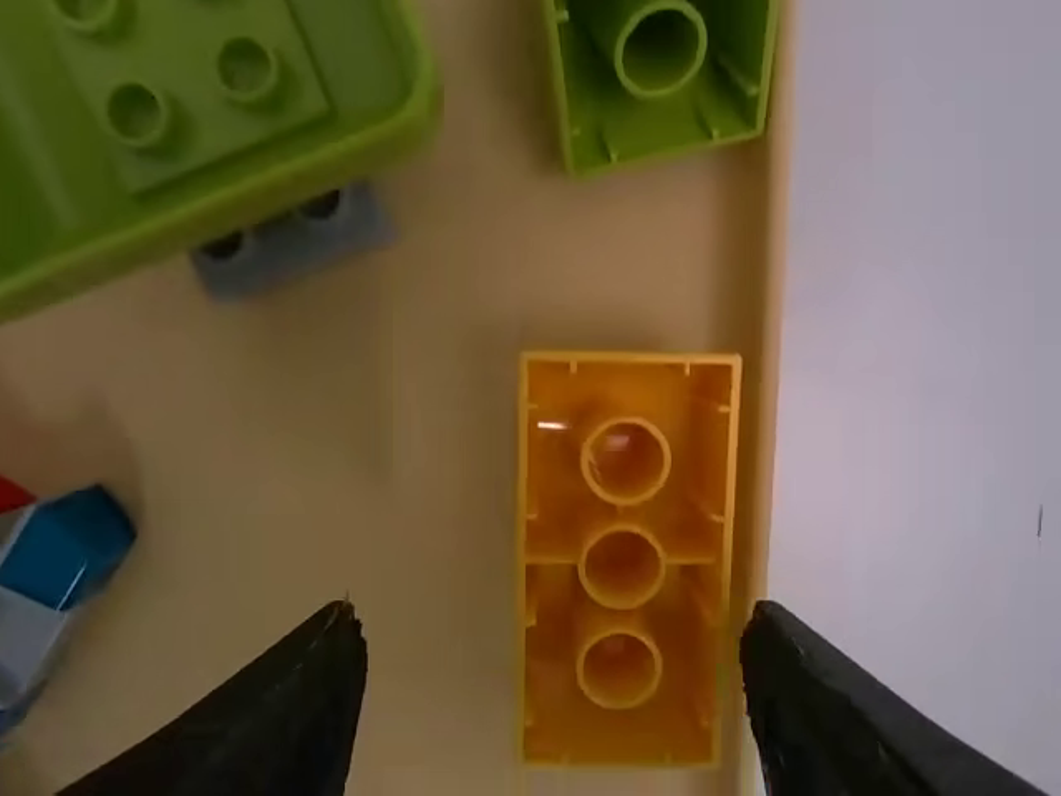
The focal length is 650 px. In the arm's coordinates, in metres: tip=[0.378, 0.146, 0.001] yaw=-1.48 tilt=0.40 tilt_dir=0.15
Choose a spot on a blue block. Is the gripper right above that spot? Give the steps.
Blue block: pixel (72, 544)
Going straight down, the gripper lands at: (548, 626)
Gap right in the picture ≈ -0.078 m
Gap up in the picture ≈ 0.011 m
Picture right, in the arm's axes = (cos(yaw), sin(yaw)) = (cos(-1.48), sin(-1.48)) = (0.091, -0.996)
Picture up, in the arm's axes = (-sin(yaw), cos(yaw)) = (0.996, 0.091)
Move = gap right × picture right + gap up × picture up = -0.078 × (0.091, -0.996) + 0.011 × (0.996, 0.091) = (0.004, 0.079) m
New position = tip + move = (0.378, 0.146) + (0.004, 0.079) = (0.382, 0.225) m
Distance to move = √(0.004² + 0.079²) = 0.079 m
Lined up (within 0.02 m)? 0.079 ≥ 0.02, so no
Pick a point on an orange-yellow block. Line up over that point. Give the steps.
Orange-yellow block: pixel (622, 556)
Going straight down, the gripper lands at: (548, 626)
Gap right in the picture ≈ 0.011 m
Gap up in the picture ≈ 0.011 m
Picture right, in the arm's axes = (cos(yaw), sin(yaw)) = (cos(-1.48), sin(-1.48)) = (0.091, -0.996)
Picture up, in the arm's axes = (-sin(yaw), cos(yaw)) = (0.996, 0.091)
Move = gap right × picture right + gap up × picture up = 0.011 × (0.091, -0.996) + 0.011 × (0.996, 0.091) = (0.012, -0.010) m
New position = tip + move = (0.378, 0.146) + (0.012, -0.010) = (0.390, 0.136) m
Distance to move = √(0.012² + (-0.010)²) = 0.016 m
Already lined up (within 0.02 m)? 0.016 < 0.02, so yes
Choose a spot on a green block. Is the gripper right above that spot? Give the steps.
Green block: pixel (667, 85)
Going straight down, the gripper lands at: (548, 626)
Gap right in the picture ≈ 0.017 m
Gap up in the picture ≈ 0.081 m
Picture right, in the arm's axes = (cos(yaw), sin(yaw)) = (cos(-1.48), sin(-1.48)) = (0.091, -0.996)
Picture up, in the arm's axes = (-sin(yaw), cos(yaw)) = (0.996, 0.091)
Move = gap right × picture right + gap up × picture up = 0.017 × (0.091, -0.996) + 0.081 × (0.996, 0.091) = (0.082, -0.010) m
New position = tip + move = (0.378, 0.146) + (0.082, -0.010) = (0.460, 0.136) m
Distance to move = √(0.082² + (-0.010)²) = 0.083 m
Lined up (within 0.02 m)? 0.083 ≥ 0.02, so no
